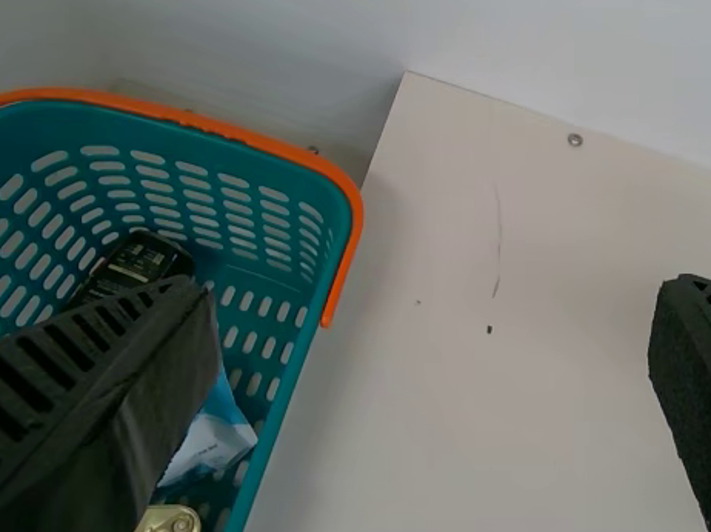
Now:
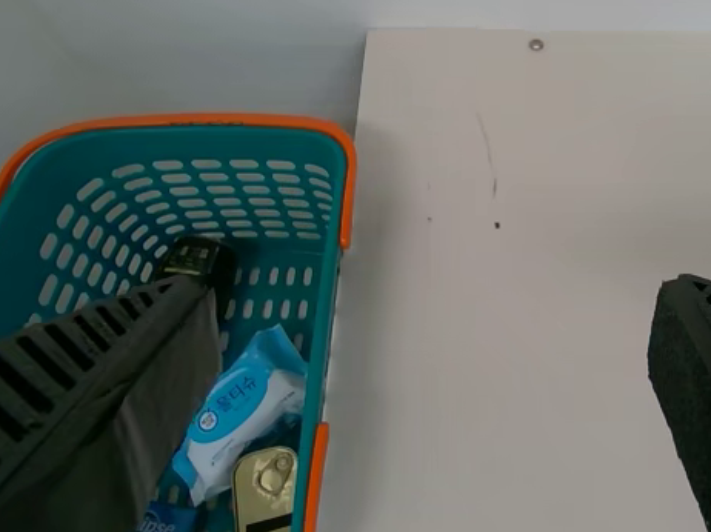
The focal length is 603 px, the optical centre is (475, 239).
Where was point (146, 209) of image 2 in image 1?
[108, 193]
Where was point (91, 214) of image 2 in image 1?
[42, 188]
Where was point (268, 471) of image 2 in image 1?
[161, 531]
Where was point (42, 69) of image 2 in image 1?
[34, 4]
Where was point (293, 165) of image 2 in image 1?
[286, 198]
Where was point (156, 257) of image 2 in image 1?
[102, 243]
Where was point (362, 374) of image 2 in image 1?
[301, 464]
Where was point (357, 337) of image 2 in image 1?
[307, 419]
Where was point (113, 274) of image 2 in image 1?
[47, 257]
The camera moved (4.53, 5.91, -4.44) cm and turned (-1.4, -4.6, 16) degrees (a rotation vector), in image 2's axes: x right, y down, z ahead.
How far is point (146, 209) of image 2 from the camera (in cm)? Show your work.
Same point in image 1: (108, 193)
Lens distortion: small
With the camera's turn undone = (108, 193) rotated by (1.4, 4.6, -16) degrees = (170, 273)
Parallax in y = 273 - 209 = 64 px
Pixels from centre = 273 - 239 = 34 px
Depth = (focal length * move down - pixels from centre * move ahead) / parallax = (603 * 5.91 - 34 * (-4.44)) / 64 = (3563.73 - (-150.96)) / 64 = 3714.69 / 64 = 58.0 cm
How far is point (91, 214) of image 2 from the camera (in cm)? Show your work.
Same point in image 1: (42, 188)
Lens distortion: small
With the camera's turn undone = (42, 188) rotated by (1.4, 4.6, -16) degrees = (112, 285)
Parallax in y = 285 - 214 = 71 px
Pixels from centre = 285 - 239 = 46 px
Depth = (focal length * move down - pixels from centre * move ahead) / parallax = (603 * 5.91 - 46 * (-4.44)) / 71 = (3563.73 - (-204.24)) / 71 = 3767.97 / 71 = 53.1 cm
